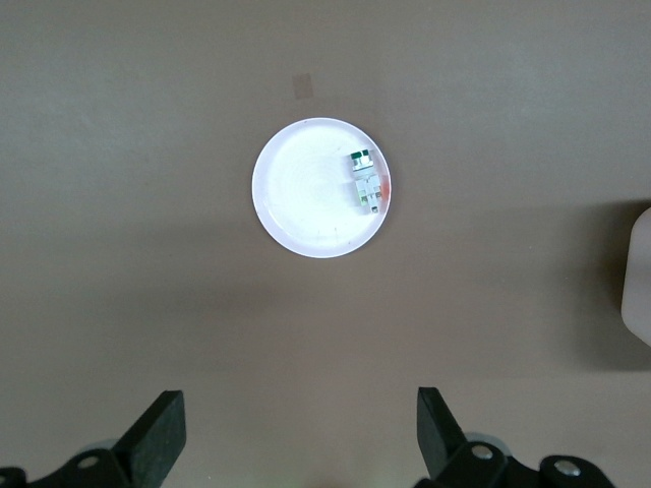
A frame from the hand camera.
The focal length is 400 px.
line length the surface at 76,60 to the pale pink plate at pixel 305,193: 34.5 cm
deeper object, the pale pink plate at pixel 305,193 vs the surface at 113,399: the surface at 113,399
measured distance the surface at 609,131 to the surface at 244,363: 60.1 cm
